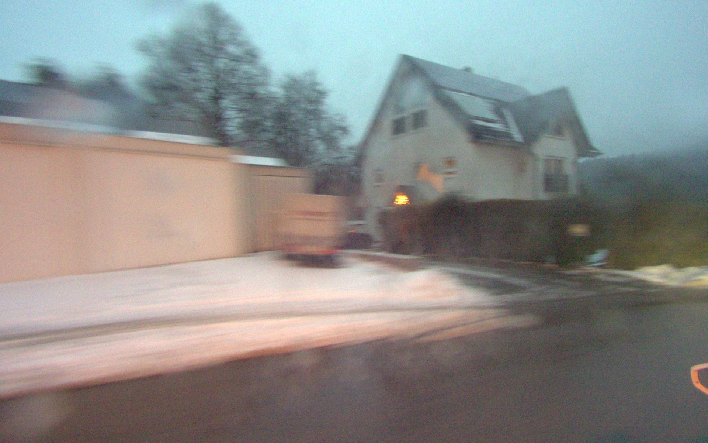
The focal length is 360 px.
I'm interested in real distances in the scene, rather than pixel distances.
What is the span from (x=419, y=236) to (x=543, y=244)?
14.8 ft

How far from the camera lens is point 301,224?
314 inches

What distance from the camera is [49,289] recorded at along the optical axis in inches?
224

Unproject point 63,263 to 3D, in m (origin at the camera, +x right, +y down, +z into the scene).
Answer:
(-4.91, 0.64, 6.08)

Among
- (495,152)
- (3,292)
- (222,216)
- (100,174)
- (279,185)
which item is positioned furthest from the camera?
(495,152)

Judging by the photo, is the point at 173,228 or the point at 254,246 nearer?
the point at 173,228

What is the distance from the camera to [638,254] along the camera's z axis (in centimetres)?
1067

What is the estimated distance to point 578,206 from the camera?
10171 millimetres

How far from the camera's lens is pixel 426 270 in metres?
6.93

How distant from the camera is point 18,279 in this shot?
223 inches

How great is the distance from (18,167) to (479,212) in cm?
1135

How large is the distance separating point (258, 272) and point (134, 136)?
337cm

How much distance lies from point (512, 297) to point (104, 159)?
791 centimetres

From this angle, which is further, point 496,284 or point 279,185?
point 279,185

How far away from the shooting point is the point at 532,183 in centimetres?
1923

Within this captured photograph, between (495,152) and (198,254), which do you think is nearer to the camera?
(198,254)

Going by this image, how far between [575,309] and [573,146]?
14956 mm

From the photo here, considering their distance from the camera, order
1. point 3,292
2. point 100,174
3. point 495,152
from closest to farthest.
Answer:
point 3,292 → point 100,174 → point 495,152

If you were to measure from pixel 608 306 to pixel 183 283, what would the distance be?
10690mm

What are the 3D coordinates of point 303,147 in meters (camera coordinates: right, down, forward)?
(-4.87, -6.74, 33.33)

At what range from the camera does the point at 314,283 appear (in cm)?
681

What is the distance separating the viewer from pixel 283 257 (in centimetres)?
796

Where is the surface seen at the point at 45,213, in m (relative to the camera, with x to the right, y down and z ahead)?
(-5.08, -0.16, 5.93)
